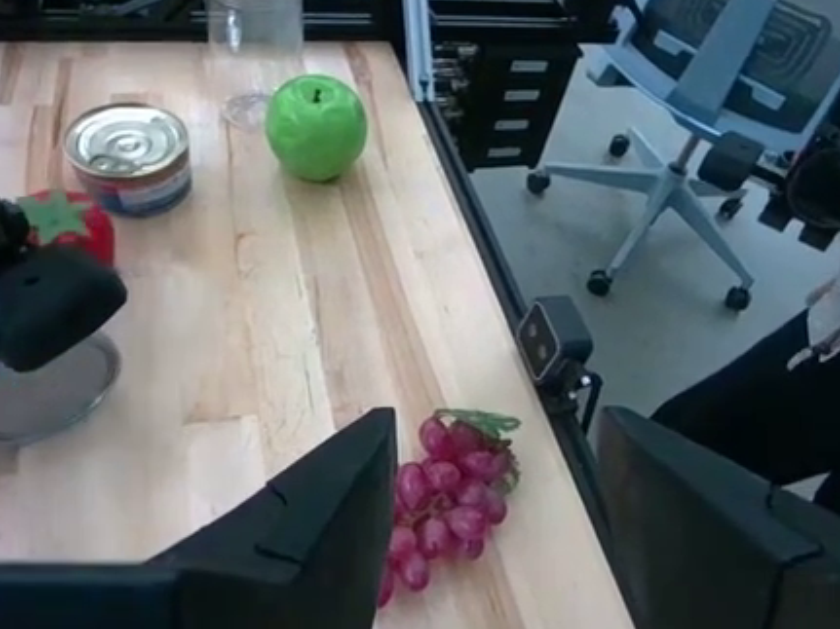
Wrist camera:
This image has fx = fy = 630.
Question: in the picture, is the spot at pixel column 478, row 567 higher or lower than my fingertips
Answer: lower

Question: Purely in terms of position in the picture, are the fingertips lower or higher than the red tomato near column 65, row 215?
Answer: lower

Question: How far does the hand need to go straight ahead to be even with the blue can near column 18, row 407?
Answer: 224 mm

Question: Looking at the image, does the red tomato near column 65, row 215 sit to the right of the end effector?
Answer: nope

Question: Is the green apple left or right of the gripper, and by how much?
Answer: left by 110 mm

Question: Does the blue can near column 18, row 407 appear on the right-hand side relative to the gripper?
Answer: nope

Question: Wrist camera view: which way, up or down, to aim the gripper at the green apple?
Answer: up

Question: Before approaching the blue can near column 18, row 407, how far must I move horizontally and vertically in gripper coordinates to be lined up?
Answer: left by 258 mm / down by 116 mm

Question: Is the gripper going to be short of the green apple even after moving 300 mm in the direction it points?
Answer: yep

